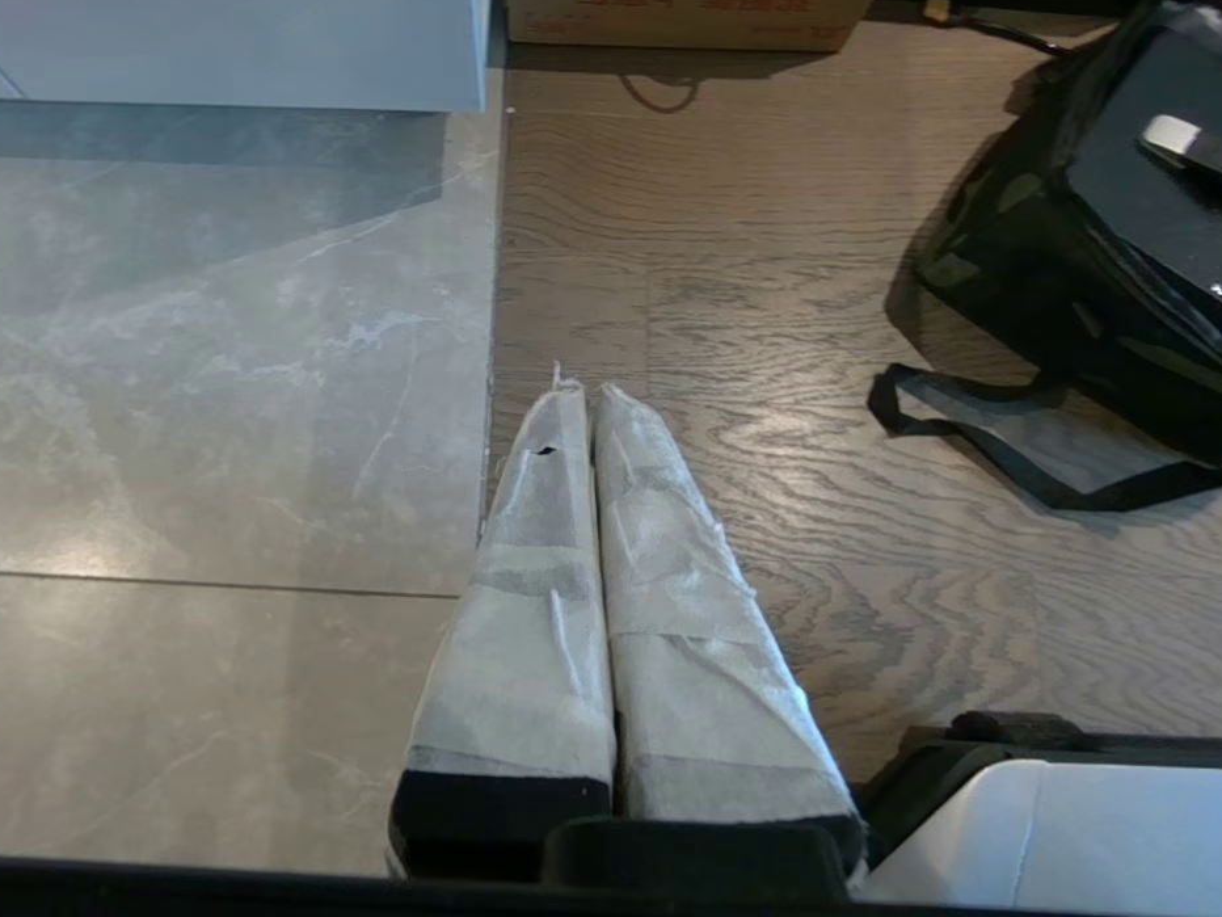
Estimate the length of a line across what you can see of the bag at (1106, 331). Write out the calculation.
Actual span: about 35.4 cm
Endpoints: (1106, 36), (1106, 509)
Apparent span = 509 - 36 = 473 px
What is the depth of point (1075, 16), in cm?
75.4
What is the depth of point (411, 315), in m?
0.70
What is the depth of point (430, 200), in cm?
72.6
